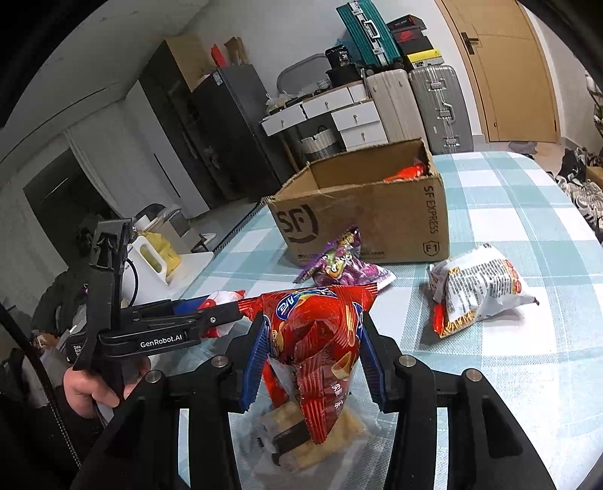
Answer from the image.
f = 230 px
**how far point column 280, row 152 from the red chip bag seen at column 320, row 339
Give it in metres.**
2.452 meters

**Is point column 411, row 300 or the red chip bag seen at column 320, row 339 the nearer one?**
the red chip bag seen at column 320, row 339

**Which of point column 278, row 196 and point column 188, row 160 is at the front, depth-wise?**
point column 278, row 196

**How much distance lies between point column 411, row 300 and point column 188, row 160, point to point (metres)?**
3.280 meters

**Compute the depth of point column 245, row 242 in camera coordinates. Give it in metres.**
0.508 meters

**Which of point column 369, row 150 and point column 473, row 291 is the camera farther from?**
point column 369, row 150

**From the camera, how far is point column 280, row 152 (metres)?**
2.230 meters

